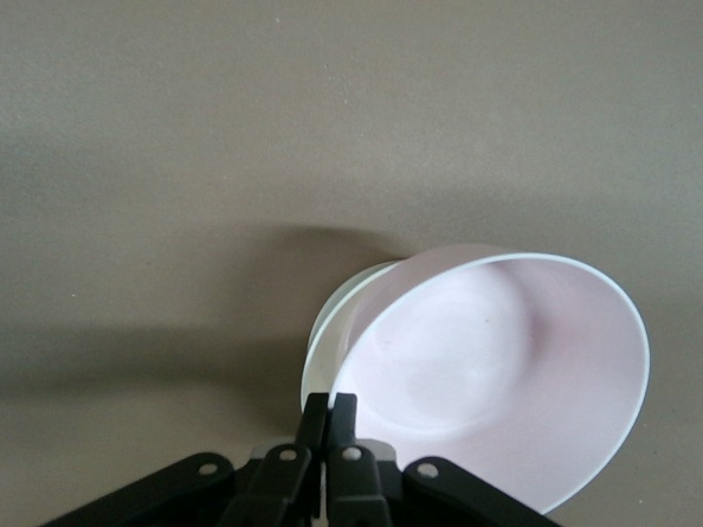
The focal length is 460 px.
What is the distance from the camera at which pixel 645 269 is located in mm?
282

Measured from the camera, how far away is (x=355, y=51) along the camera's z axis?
212mm

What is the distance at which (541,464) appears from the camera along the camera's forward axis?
186 mm

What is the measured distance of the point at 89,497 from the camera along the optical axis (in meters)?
0.215

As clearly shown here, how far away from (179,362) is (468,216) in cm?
16.2

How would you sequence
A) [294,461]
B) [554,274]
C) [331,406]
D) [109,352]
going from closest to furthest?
[294,461] → [331,406] → [554,274] → [109,352]

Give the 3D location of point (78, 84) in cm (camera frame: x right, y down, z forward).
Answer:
(-11.0, -7.2, 18.6)

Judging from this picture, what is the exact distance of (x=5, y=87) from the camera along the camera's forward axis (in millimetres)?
180

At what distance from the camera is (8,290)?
0.630ft

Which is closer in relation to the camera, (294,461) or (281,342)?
(294,461)

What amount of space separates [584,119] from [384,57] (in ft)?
0.396

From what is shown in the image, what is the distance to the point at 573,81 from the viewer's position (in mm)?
245

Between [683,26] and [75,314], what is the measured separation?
35.4 centimetres

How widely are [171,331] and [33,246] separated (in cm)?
6.5

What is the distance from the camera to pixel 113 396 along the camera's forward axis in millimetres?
210

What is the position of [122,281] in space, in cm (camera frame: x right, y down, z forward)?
(-10.1, 0.8, 20.3)

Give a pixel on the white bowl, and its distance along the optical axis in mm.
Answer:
[339, 326], 204 mm

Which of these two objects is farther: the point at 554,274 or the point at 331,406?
the point at 554,274
